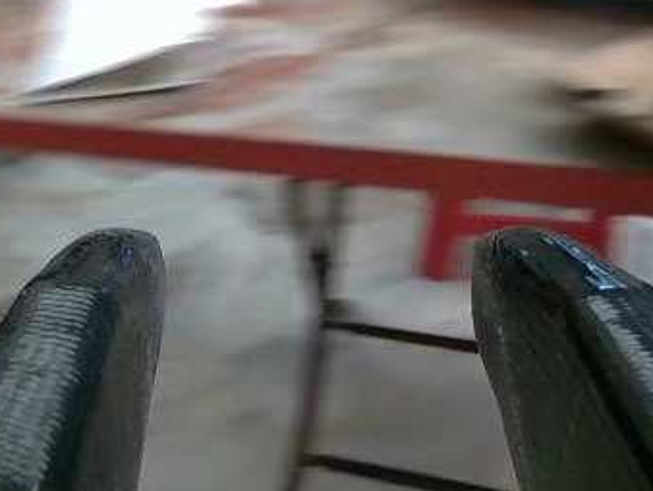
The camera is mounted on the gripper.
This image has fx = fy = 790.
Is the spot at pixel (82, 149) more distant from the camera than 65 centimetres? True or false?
false
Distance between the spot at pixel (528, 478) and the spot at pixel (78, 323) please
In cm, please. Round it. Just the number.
5
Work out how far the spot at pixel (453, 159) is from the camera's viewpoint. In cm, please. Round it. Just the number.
30
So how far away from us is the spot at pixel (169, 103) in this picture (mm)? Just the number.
336
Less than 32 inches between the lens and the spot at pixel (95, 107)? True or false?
true
